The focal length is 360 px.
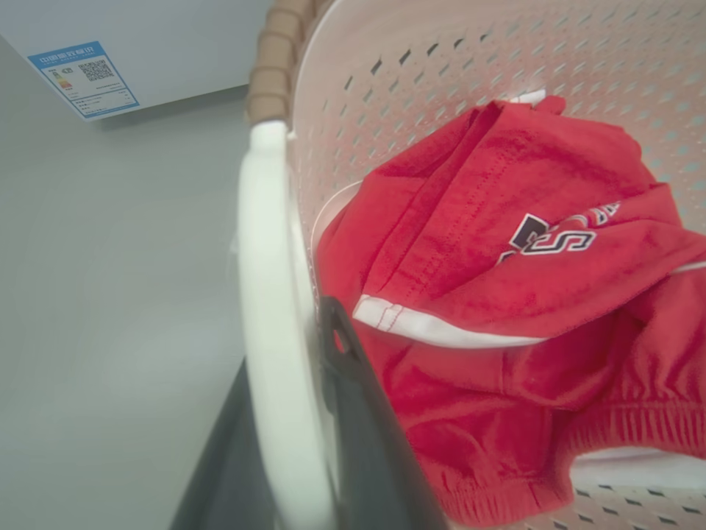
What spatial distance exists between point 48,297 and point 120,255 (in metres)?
0.09

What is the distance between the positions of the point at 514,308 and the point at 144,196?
287 mm

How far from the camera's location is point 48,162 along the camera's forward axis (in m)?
0.34

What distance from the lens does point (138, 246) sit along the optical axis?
0.29m

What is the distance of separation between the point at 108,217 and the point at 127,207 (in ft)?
0.08

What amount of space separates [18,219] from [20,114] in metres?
0.16

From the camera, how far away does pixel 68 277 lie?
30.3 centimetres

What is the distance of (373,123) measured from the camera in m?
0.18

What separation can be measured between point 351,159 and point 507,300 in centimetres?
10.2

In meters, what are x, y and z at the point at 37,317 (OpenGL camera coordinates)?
(-0.297, -0.049, -0.299)

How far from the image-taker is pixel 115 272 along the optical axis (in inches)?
11.65

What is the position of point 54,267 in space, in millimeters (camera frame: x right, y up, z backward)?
(-285, -2, -309)

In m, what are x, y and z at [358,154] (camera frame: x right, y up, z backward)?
(0.003, 0.058, -0.193)

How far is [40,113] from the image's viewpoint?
37.9 centimetres

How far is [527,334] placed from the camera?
159 millimetres

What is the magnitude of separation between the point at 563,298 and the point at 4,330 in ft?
1.49

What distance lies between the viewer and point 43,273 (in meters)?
0.31

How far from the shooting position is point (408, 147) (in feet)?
0.69
